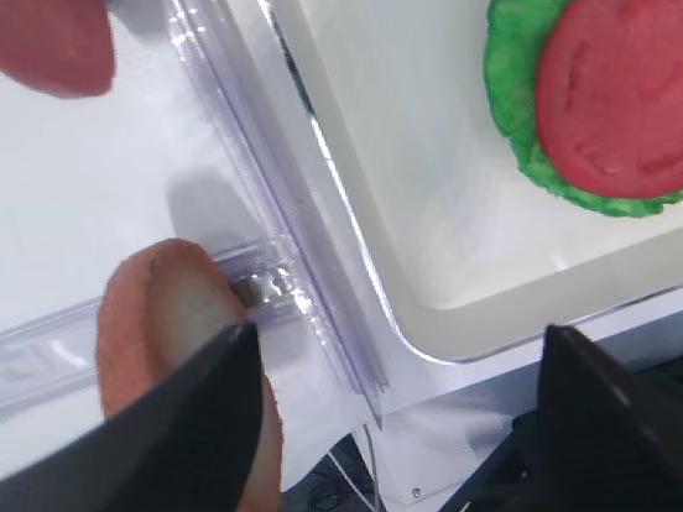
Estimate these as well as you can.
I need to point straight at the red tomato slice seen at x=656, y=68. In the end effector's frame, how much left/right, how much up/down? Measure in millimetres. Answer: Move 82 millimetres right and 41 millimetres up.
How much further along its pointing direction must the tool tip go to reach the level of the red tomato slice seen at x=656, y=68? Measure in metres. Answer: Estimated 0.094 metres.
